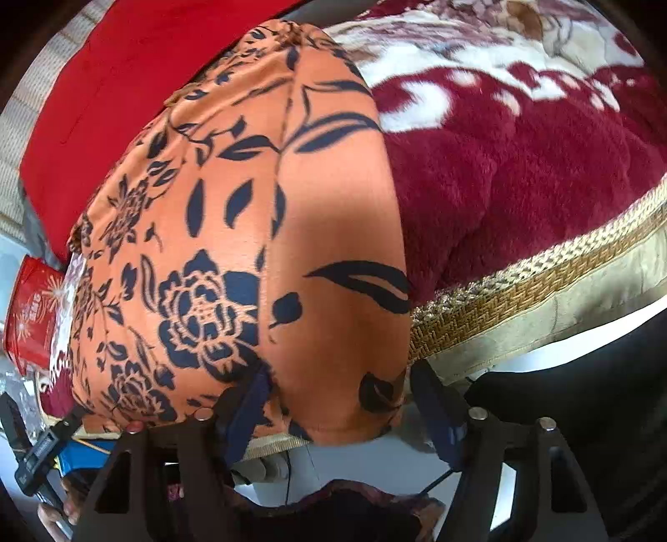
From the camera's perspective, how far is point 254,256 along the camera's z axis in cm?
10.0

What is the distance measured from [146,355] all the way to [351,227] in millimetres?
131

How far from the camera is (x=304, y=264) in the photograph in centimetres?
9.1

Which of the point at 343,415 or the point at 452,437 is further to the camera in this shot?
the point at 343,415

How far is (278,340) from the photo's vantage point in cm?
9.6

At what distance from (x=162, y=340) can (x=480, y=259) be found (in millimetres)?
158

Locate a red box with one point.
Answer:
[33, 308]

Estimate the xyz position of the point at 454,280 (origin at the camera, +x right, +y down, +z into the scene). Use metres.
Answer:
(0.051, -0.005, 0.103)

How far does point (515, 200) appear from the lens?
88mm

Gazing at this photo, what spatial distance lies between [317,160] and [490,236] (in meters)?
0.08

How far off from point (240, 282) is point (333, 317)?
42 millimetres

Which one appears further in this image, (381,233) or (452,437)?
(381,233)

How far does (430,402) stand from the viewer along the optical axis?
0.08 m

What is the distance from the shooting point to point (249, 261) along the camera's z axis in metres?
0.10

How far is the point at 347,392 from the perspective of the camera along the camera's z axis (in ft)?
0.31

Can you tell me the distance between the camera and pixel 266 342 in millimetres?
99

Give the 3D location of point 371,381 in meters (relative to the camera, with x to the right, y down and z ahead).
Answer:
(0.014, 0.034, 0.094)
